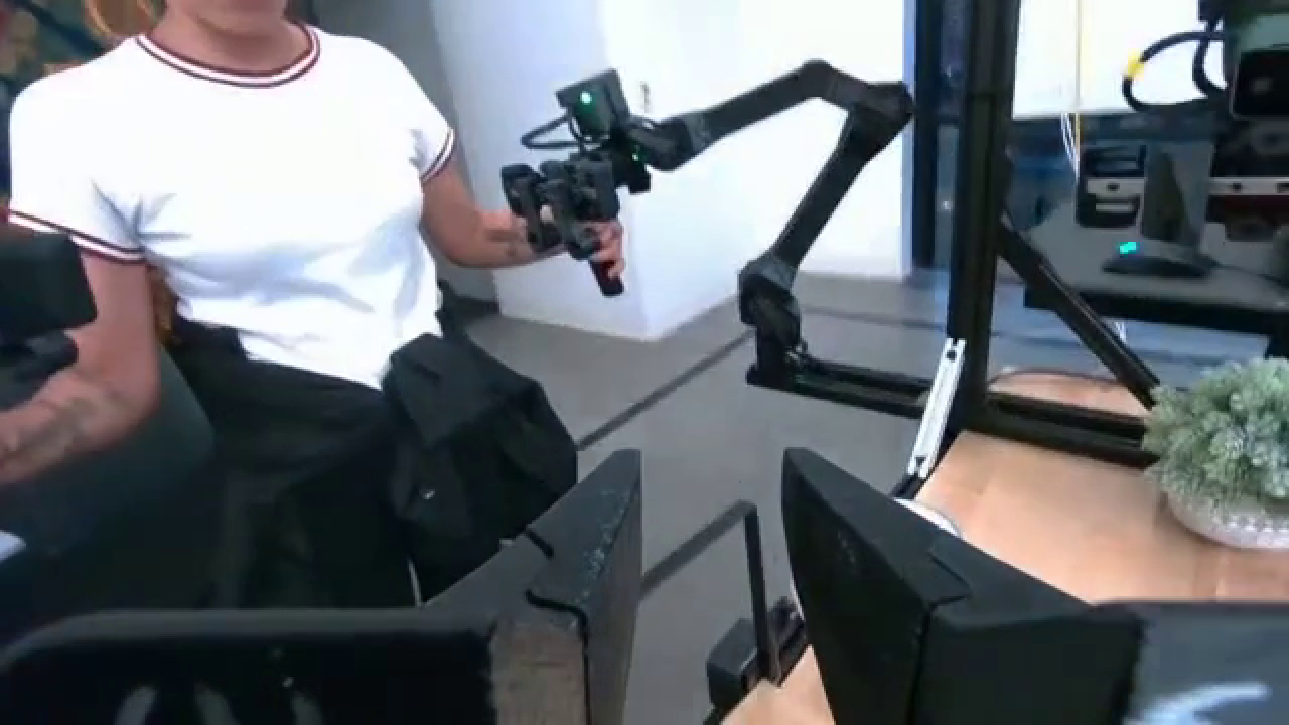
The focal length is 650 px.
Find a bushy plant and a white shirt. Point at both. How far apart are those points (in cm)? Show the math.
Bushy plant: pixel (1215, 421), depth ≈ 48.7 cm
White shirt: pixel (238, 178), depth ≈ 61.3 cm
Difference across the image ≈ 84.8 cm
Depth difference = 61.3 - 48.7 = 12.6 cm
Straight-line distance = sqrt(difference across the image^2 + depth difference^2) = sqrt(84.8^2 + 12.6^2) = 85.7 cm
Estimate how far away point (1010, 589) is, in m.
0.062
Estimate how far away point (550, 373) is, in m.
3.232
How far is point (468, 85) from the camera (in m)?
3.354
